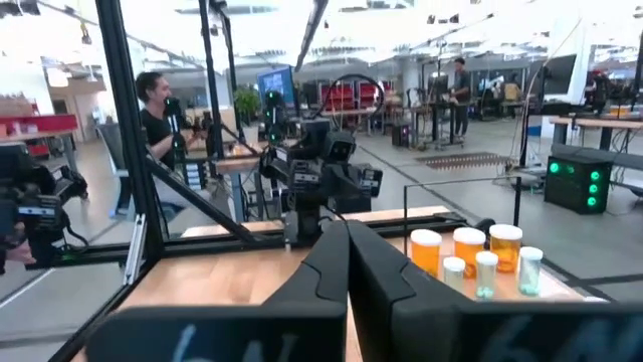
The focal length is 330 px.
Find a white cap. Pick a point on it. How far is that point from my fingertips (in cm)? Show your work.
Where the fingertips would meet: pixel (349, 232), depth ≈ 10.9 cm
White cap: pixel (467, 235), depth ≈ 50.0 cm
Ahead = object depth - fingertip depth = 50.0 - 10.9 = 39.1 cm
Right of the fingertips ≈ 22.1 cm
Down from the fingertips ≈ 7.2 cm
Distance = √(ahead² + right² + down²) = √(39.1² + 22.1² + 7.2²) = 45.5 cm
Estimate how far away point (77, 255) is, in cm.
75.8
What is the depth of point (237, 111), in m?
2.569
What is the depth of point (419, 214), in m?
0.869
